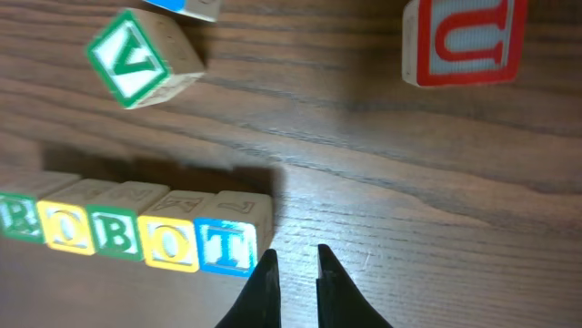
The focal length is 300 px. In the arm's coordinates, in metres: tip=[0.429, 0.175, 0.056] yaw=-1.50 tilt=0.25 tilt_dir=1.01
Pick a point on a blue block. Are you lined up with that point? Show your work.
Blue block: at (225, 237)
Where the gripper would land: (312, 197)
Error right in the image ≈ -0.036 m
Error up in the image ≈ -0.009 m
Image right, in the arm's axes = (cos(yaw), sin(yaw)) = (cos(-1.50), sin(-1.50)) = (0.071, -0.997)
Image up, in the arm's axes = (-sin(yaw), cos(yaw)) = (0.997, 0.071)
Move = error right * image right + error up * image up = -0.036 * (0.071, -0.997) + (-0.009) * (0.997, 0.071) = (-0.012, 0.035) m
Target = tip + move = (0.429, 0.175) + (-0.012, 0.035) = (0.417, 0.210) m
Distance to move = sqrt((-0.012)^2 + 0.035^2) = 0.037 m
Lined up (within 0.02 m)? 0.037 >= 0.02, so no
